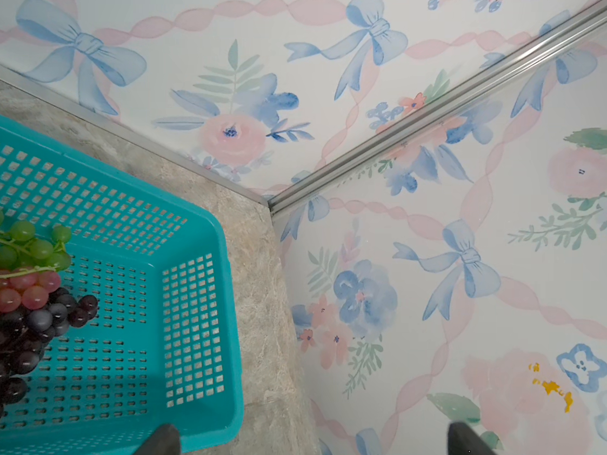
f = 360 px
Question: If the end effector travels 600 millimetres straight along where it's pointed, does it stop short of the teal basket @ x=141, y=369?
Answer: no

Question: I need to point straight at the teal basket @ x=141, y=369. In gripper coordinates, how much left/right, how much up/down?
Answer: The gripper should go 209 millimetres to the left and 247 millimetres down.

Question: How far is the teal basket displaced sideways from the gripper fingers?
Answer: 209 millimetres to the left or so.

